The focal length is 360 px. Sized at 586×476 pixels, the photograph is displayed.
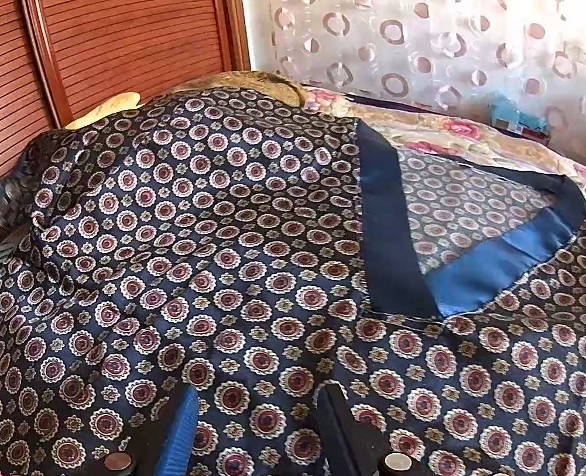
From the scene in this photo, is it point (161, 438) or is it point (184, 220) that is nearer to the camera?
point (161, 438)

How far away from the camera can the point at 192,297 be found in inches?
8.12

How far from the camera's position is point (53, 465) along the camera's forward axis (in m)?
0.12

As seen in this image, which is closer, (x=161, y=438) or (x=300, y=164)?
(x=161, y=438)

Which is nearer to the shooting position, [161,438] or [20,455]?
[161,438]

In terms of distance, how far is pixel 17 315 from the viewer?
0.19 metres

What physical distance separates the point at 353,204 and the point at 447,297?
4.27 inches

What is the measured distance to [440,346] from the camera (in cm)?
17.6

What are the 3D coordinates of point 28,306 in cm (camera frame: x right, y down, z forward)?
(-18.3, 4.0, 20.1)

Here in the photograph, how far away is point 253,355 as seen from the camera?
17.5 cm

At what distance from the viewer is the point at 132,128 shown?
28.5 centimetres

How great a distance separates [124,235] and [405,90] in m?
2.04

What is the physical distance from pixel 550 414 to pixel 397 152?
26.3 cm

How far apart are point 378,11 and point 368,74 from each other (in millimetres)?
401

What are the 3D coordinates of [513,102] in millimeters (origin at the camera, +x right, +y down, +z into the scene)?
(1203, -796, 1628)

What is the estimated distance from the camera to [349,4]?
174.4cm

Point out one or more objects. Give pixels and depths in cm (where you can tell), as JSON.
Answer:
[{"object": "blue V-neck band", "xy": [485, 271]}, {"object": "floral bedcover", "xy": [465, 132], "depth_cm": 118.4}]

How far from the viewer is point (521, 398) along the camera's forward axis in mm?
148
